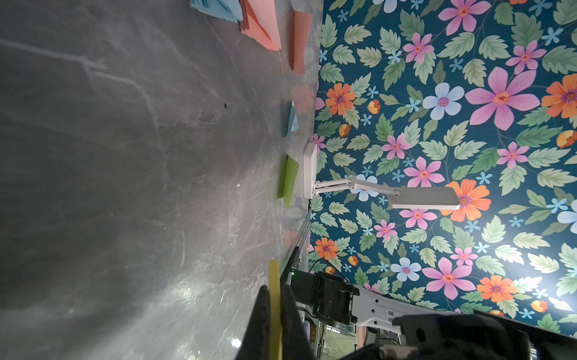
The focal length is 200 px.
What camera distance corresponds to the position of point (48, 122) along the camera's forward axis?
3.00 inches

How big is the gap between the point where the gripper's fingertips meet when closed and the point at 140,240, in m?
0.09

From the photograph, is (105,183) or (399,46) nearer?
(105,183)

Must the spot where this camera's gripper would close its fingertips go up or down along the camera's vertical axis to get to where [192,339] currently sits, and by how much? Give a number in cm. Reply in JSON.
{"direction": "down", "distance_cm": 7.8}

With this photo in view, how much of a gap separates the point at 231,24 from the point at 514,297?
1000 mm

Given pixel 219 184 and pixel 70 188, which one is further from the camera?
pixel 219 184

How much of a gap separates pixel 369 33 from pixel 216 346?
0.73 metres

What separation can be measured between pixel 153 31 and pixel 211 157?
85 mm

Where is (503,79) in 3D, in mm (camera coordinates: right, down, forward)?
(554, -235, 497)

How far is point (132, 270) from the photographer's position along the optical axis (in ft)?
0.38

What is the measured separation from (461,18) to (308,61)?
1.336 ft

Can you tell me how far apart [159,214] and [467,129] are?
0.74 m

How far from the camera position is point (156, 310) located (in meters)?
0.13

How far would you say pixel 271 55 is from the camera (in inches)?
10.31

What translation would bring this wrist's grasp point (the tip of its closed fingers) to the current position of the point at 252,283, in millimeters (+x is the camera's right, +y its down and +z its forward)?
(-38, 87, 195)

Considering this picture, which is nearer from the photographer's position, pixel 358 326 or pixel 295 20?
pixel 295 20

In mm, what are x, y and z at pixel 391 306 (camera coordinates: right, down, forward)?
(210, 219, 375)

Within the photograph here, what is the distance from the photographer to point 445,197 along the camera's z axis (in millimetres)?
470

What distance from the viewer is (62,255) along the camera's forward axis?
0.278 ft

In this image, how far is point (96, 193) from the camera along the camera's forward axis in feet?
0.31

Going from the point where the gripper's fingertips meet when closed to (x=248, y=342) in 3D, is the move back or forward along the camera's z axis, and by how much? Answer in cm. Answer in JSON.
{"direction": "back", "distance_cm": 3.3}

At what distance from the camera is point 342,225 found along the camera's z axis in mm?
738

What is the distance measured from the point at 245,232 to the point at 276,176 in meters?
0.11

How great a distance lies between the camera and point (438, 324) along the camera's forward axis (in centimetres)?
11.9

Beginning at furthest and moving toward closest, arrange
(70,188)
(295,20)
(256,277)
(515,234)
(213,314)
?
1. (515,234)
2. (295,20)
3. (256,277)
4. (213,314)
5. (70,188)

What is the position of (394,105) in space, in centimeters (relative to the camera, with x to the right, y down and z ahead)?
(33.9, -21.0, 59.1)

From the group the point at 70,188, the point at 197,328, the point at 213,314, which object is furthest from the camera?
the point at 213,314
